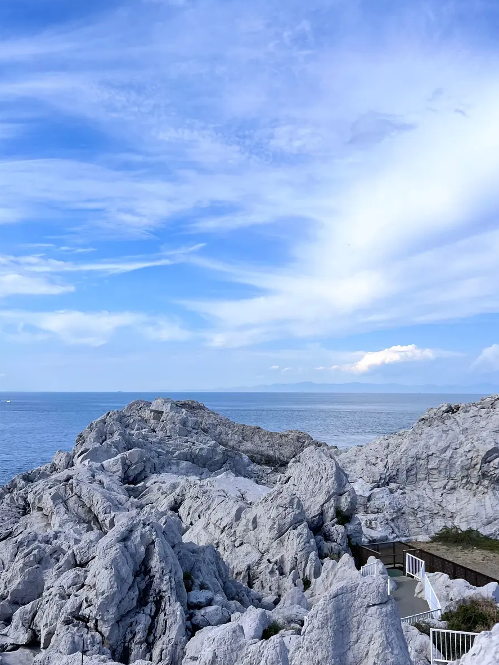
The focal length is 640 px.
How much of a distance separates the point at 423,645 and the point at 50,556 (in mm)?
12373

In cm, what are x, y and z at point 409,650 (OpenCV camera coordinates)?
(356, 713, 1381)

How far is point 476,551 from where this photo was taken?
35.5 metres

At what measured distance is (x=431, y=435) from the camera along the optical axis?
45.1 m

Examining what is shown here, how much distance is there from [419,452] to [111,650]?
107ft

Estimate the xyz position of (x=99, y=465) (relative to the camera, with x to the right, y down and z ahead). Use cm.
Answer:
(-861, 773, 3683)

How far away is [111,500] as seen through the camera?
1137 inches

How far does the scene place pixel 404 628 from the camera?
55.1 feet

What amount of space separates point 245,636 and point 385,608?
3.83 meters

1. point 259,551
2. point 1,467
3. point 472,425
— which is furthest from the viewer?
point 1,467

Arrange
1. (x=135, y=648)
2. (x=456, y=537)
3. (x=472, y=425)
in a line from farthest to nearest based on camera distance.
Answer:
(x=472, y=425) > (x=456, y=537) > (x=135, y=648)

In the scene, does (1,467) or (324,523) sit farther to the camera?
(1,467)

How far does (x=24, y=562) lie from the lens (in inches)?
816

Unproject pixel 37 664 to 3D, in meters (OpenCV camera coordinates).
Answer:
(-5.03, 7.93, 15.14)

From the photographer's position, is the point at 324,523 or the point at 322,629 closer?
the point at 322,629

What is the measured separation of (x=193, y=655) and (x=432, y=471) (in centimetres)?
3236

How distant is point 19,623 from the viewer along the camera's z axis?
58.8 feet

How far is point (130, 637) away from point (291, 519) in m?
10.9

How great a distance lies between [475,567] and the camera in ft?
105

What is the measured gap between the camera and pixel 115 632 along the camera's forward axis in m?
16.2

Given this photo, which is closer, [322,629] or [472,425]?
[322,629]

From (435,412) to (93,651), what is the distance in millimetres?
36419

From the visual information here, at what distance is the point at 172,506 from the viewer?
31314 millimetres
